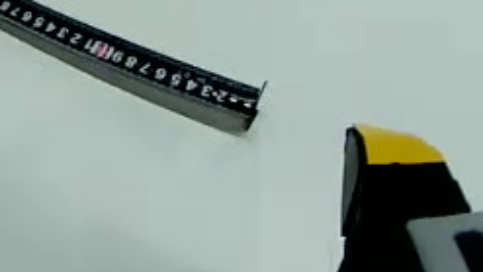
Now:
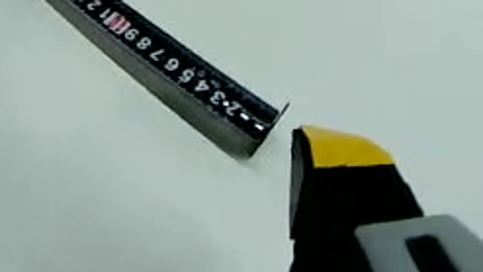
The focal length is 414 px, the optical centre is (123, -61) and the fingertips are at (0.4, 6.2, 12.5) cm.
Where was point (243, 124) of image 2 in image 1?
[234, 106]
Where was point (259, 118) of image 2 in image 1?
[245, 98]
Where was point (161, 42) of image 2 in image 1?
[145, 57]
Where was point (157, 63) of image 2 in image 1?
[148, 76]
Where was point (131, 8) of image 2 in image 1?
[111, 35]
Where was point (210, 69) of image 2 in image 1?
[193, 69]
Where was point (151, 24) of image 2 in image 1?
[133, 44]
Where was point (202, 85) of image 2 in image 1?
[191, 84]
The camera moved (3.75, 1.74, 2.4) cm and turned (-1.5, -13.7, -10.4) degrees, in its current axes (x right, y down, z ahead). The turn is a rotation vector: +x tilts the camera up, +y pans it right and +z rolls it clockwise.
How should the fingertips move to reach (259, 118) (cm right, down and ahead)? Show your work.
Match in image 1: (245, 98)
Lens distortion: too large to triangulate
Depth by eye ≈ 17.2 cm
Right of the camera ≈ 6.3 cm
Down from the camera ≈ 8.3 cm
Offset = (right, down, depth) - fingertips = (6.3, 8.3, 17.2) - (0.4, 6.2, 12.5) = (5.9, 2.1, 4.7) cm
Between the fingers? no
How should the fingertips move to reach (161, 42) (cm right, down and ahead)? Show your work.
Match in image 1: (145, 57)
Lens distortion: small
With the camera's turn undone = (145, 57) rotated by (1.5, 13.7, 10.4) degrees = (225, 61)
Disparity in x = 225 - 161 = 64 px
Pixels from centre = 225 - 123 = 102 px
Depth = (focal length × move right - pixels from centre × move ahead) / disparity = (414 × 3.75 - 102 × 2.4) / 64 = (1552.5 - 244.8) / 64 = 1307.7 / 64 = 20.4 cm
Right of the camera ≈ 1.9 cm
Down from the camera ≈ 5.2 cm
Offset = (right, down, depth) - fingertips = (1.9, 5.2, 20.4) - (0.4, 6.2, 12.5) = (1.5, -1.0, 7.9) cm
Between the fingers? no
